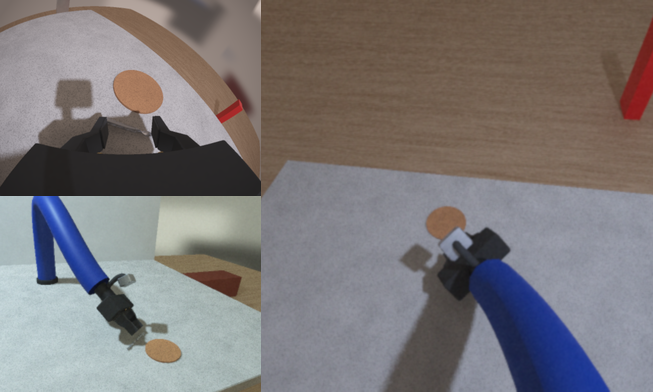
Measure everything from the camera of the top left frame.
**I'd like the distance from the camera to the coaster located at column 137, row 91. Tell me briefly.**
Its depth is about 18.0 centimeters.

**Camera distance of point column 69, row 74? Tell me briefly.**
16.1 centimeters, roughly.

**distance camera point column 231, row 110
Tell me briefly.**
Close to 123.0 centimeters.

